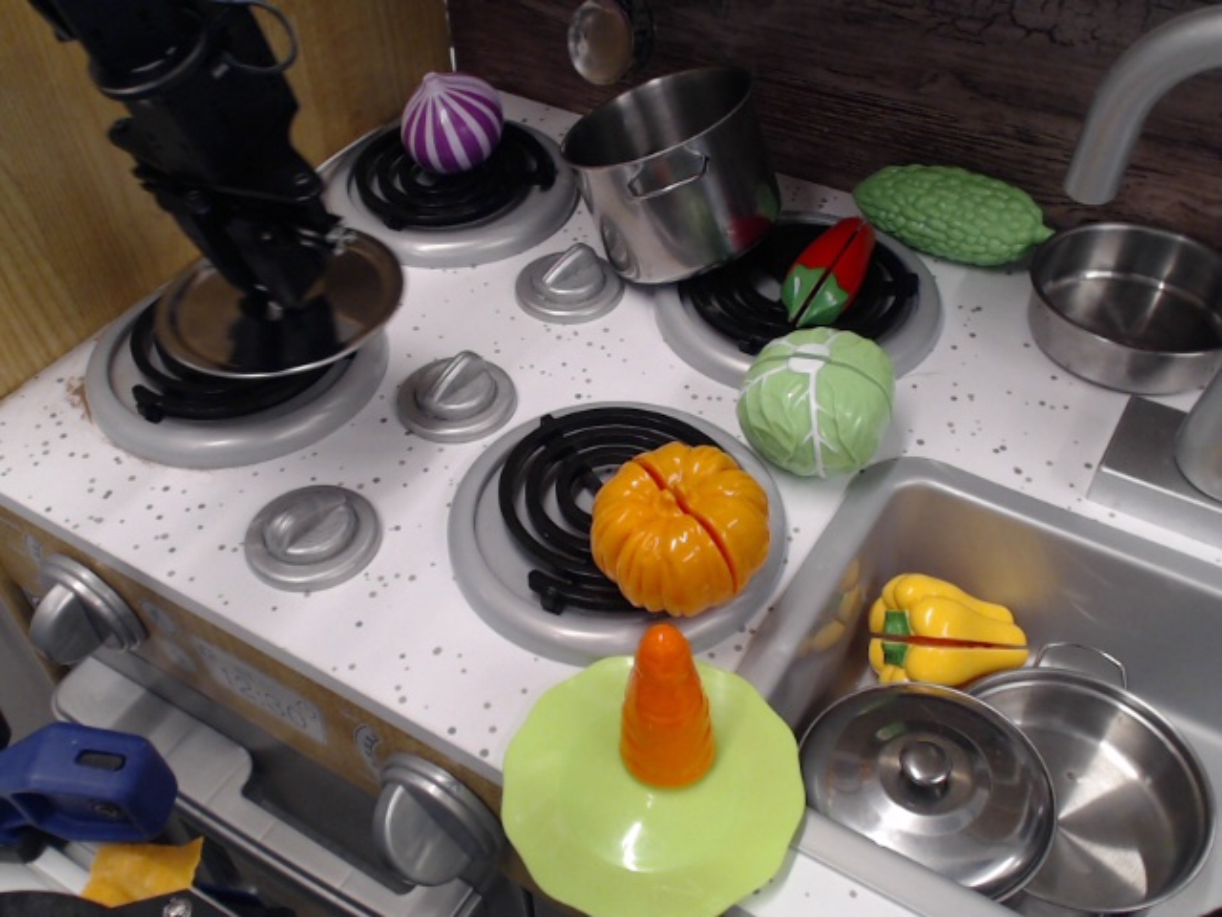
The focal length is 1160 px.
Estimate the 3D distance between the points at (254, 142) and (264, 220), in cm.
2.8
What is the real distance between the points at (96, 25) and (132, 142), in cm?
7.4
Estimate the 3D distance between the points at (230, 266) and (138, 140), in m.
0.056
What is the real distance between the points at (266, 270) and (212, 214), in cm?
3.2
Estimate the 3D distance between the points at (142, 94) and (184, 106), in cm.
1.5
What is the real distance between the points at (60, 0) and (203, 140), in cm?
6.0
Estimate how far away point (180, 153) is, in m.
0.398
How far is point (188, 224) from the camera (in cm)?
43.5
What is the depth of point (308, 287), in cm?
45.6
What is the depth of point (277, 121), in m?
0.415
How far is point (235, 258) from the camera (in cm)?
45.6
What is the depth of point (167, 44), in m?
0.365
